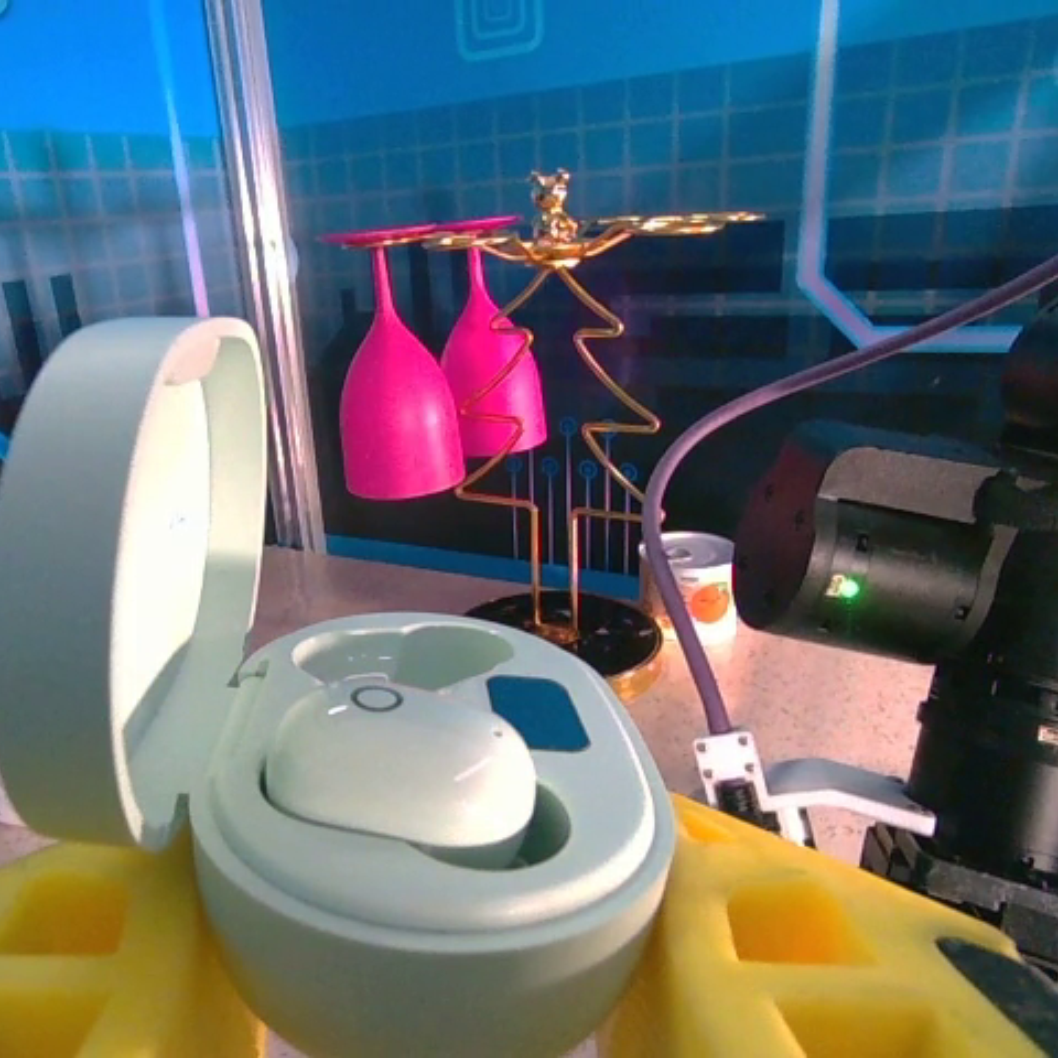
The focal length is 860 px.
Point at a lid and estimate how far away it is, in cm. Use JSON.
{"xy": [170, 527], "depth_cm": 8.4}
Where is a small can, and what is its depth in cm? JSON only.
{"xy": [699, 556], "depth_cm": 63.9}
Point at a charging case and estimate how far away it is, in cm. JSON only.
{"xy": [347, 937], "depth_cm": 5.3}
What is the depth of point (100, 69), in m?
0.693
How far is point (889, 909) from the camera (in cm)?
6.3
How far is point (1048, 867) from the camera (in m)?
0.252
